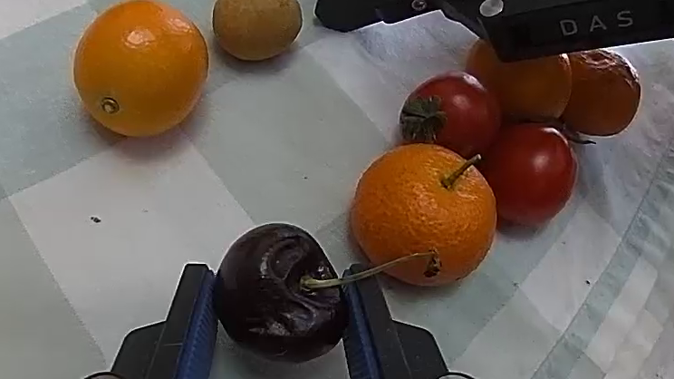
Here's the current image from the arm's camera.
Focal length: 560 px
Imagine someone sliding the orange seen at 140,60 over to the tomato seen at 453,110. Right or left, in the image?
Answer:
right
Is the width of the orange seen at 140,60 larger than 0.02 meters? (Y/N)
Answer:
Y
